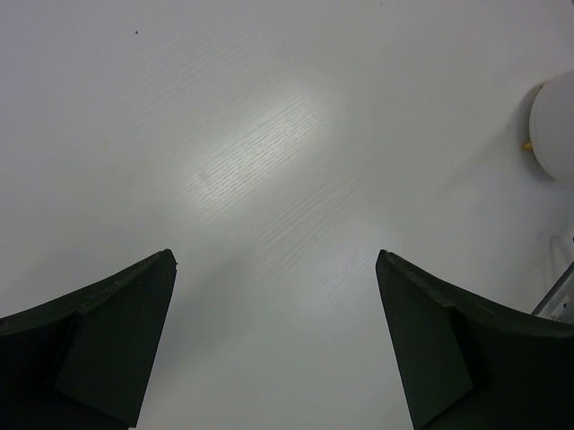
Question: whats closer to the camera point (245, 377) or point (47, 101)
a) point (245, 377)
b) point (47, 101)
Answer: b

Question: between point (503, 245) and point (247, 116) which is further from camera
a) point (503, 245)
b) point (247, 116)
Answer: a

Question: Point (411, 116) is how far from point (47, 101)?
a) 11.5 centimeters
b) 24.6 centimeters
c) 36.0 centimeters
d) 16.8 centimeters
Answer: c

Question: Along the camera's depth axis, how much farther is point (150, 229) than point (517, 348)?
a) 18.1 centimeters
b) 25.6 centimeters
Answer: b

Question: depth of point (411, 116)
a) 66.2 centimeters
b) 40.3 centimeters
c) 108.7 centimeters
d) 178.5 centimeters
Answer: b

